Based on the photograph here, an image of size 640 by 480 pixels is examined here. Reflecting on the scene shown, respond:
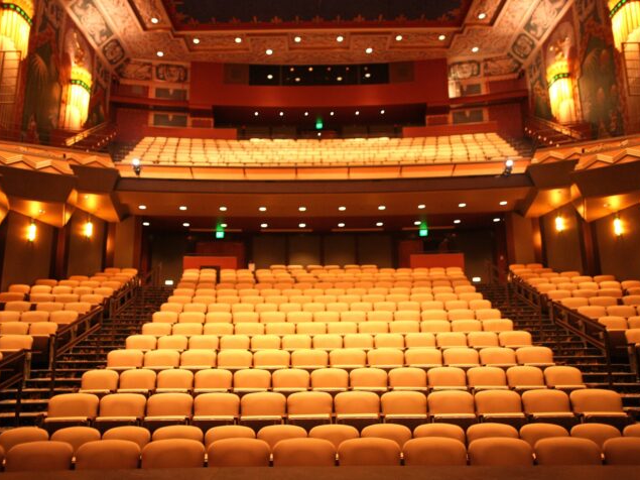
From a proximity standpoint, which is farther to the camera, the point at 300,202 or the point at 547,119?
the point at 547,119

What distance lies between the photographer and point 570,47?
39.8ft

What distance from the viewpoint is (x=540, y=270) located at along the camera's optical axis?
1038cm

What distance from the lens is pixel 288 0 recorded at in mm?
13597

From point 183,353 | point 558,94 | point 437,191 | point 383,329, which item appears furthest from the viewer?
point 558,94

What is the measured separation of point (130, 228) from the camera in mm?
12049

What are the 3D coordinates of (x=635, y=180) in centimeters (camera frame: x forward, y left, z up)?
(832, -512, 97)

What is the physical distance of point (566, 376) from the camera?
468 cm

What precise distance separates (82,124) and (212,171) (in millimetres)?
4104

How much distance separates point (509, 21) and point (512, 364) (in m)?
11.2

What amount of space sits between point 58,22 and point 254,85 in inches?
216

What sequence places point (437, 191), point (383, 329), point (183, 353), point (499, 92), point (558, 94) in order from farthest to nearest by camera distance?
point (499, 92) > point (558, 94) > point (437, 191) > point (383, 329) > point (183, 353)

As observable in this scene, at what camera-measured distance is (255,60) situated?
602 inches

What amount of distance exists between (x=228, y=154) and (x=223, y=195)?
184cm

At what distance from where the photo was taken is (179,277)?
13578 mm

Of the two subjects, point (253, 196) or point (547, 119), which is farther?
point (547, 119)

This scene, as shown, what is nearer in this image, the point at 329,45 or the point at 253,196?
the point at 253,196

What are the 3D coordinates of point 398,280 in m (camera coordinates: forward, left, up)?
(9.33, -1.44, -0.75)

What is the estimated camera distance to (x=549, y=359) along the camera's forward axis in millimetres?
5288

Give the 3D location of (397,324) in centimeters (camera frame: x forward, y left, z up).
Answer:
(634, -97, -105)

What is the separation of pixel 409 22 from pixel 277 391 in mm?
11937

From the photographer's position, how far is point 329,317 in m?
6.88

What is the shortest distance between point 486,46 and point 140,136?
1036 centimetres
